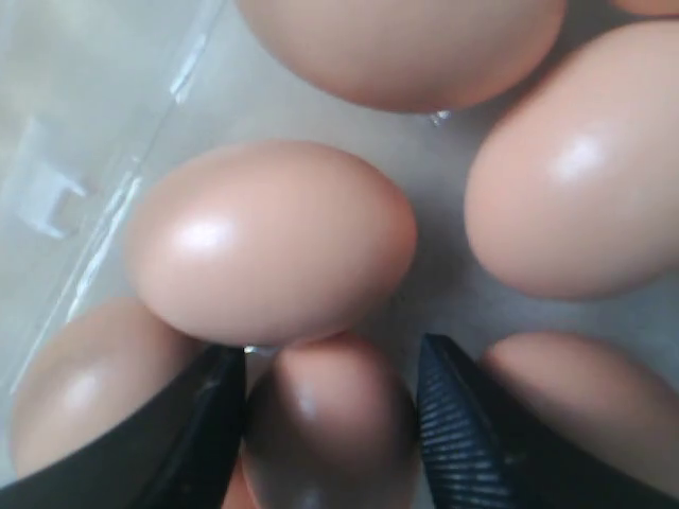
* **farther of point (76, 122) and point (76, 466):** point (76, 122)
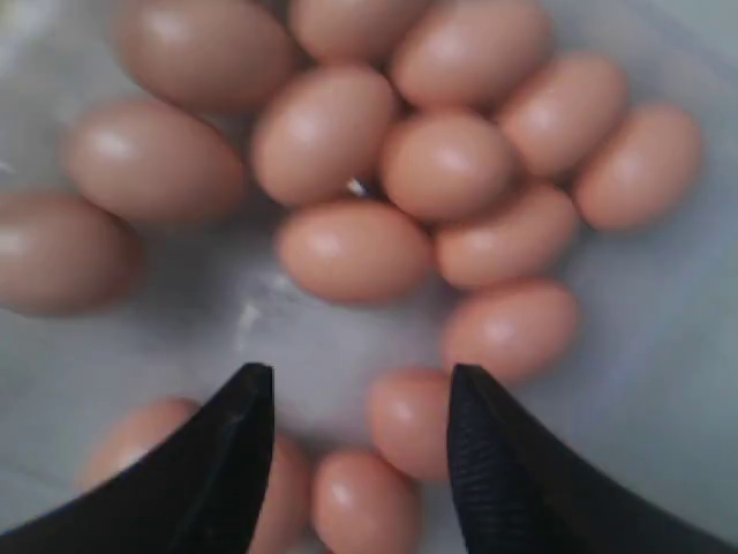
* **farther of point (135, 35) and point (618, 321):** point (618, 321)
